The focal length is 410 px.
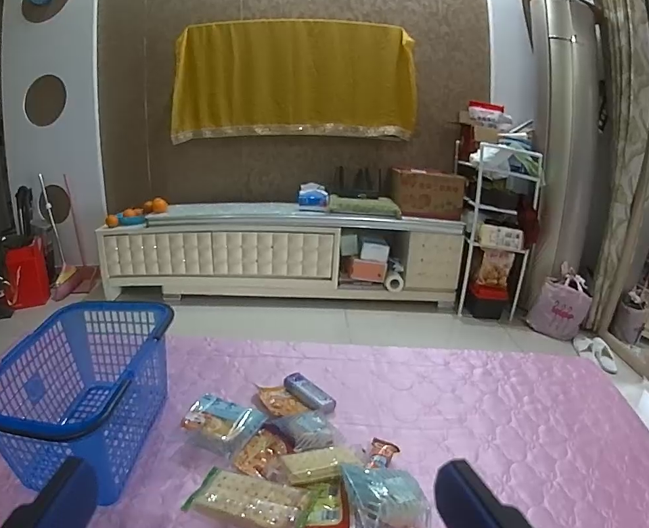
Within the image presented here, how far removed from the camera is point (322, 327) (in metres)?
1.594

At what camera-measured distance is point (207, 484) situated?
34.0 centimetres

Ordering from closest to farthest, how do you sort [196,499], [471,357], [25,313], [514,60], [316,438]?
[196,499] → [316,438] → [471,357] → [25,313] → [514,60]

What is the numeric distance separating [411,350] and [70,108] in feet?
6.707

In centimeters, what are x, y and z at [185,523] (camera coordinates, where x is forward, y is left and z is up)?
(29.5, 12.3, -23.5)

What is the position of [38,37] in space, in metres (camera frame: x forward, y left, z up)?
(1.536, 1.443, 1.358)

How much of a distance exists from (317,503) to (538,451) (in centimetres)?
29.6

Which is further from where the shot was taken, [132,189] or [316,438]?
[132,189]

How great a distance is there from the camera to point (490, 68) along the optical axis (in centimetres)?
178.1

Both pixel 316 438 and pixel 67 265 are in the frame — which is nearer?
pixel 316 438

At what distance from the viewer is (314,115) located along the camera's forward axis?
70.21 inches

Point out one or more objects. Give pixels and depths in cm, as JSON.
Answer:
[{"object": "basket", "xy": [81, 398], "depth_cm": 45.1}, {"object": "purple packet", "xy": [309, 391], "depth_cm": 48.9}, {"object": "long cracker pack", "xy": [249, 500], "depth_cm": 31.8}]

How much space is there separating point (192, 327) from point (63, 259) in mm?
1036

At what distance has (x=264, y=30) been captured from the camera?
5.394 feet

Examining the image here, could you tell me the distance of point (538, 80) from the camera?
5.287 feet

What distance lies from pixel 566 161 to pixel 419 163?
0.734 meters

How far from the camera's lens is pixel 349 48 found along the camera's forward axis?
169.2 cm

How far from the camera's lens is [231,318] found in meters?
1.612
